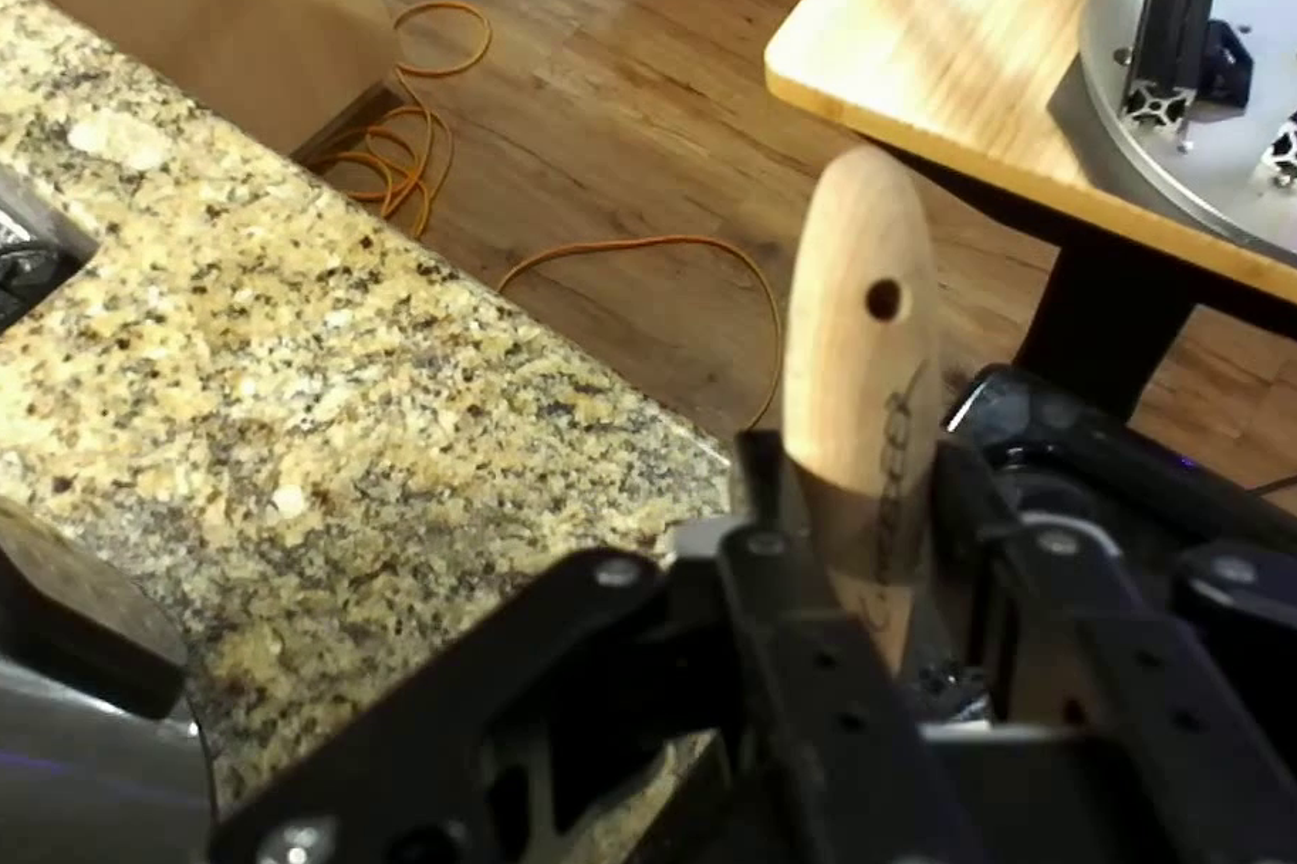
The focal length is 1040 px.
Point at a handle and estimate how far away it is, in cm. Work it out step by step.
Location: (864, 385)
Edge pixels: (783, 405), (940, 410)
Size in pixels = √((940 − 783)² + (410 − 405)²) = 157 px
Real size ≈ 2.3 cm
Distance from the camera = focal length × real size ÷ size in pixels = 1040 × 2.3 ÷ 157 = 15.2 cm
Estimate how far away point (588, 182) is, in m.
1.628
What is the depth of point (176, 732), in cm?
33.9
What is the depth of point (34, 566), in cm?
27.7
